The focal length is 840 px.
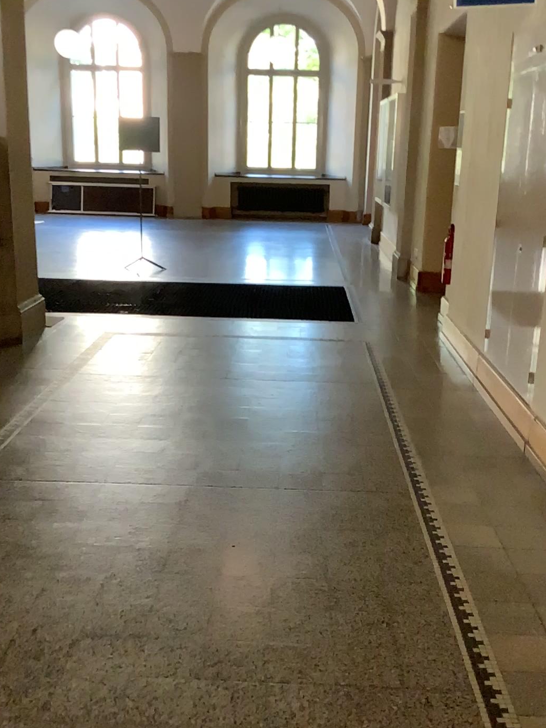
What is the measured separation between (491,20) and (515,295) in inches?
58.7

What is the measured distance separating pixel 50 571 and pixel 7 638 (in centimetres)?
42

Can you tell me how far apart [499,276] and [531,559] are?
2016mm

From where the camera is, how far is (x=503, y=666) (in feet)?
8.34

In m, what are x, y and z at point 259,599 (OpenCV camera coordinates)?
(-0.05, 0.81, 2.89)

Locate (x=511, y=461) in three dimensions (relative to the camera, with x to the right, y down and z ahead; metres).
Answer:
(1.21, 0.49, 4.24)

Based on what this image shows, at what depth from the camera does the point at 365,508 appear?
3646 mm

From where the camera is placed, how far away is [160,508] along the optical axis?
3592 millimetres

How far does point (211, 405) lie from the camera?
481 cm

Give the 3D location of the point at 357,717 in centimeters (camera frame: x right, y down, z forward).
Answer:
(23, 97, 231)

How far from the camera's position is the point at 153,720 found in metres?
2.27

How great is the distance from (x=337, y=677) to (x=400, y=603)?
479 mm

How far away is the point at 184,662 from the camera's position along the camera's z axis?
2533 millimetres

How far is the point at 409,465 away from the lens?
412 centimetres

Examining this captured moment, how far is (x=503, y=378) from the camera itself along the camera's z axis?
464 cm

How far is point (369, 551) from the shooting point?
325 centimetres

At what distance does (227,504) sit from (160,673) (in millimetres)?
1230
